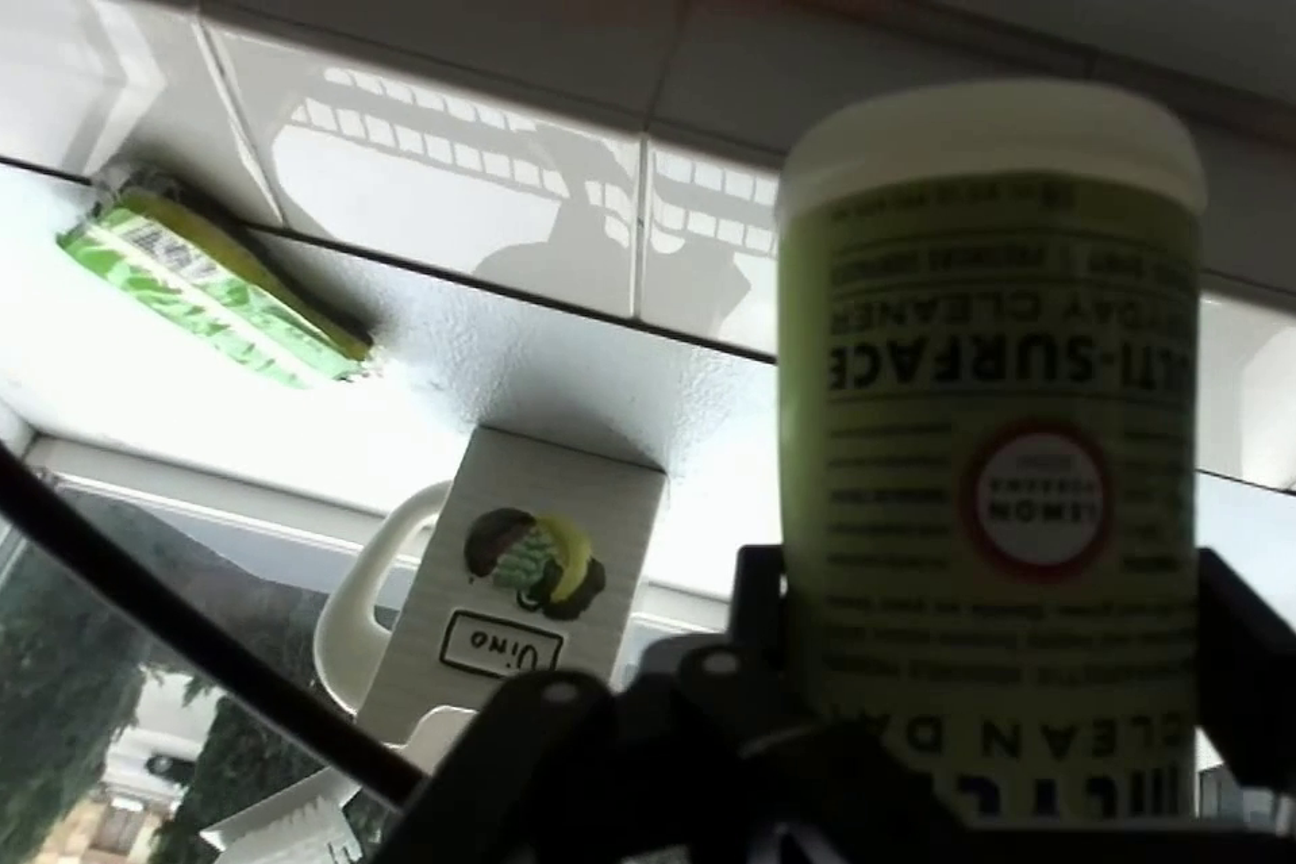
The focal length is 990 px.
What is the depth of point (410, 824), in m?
0.09
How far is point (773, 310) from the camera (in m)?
0.41
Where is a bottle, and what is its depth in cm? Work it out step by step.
Pixel: (992, 337)
Edge pixels: (778, 455), (1197, 453)
Size in pixels = √((1197 - 778)² + (455 - 453)²) = 419 px
Real size ≈ 6.0 cm
Distance = focal length · real size / size in pixels = 990 · 6.0 / 419 = 14.2 cm
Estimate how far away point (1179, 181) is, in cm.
13.9
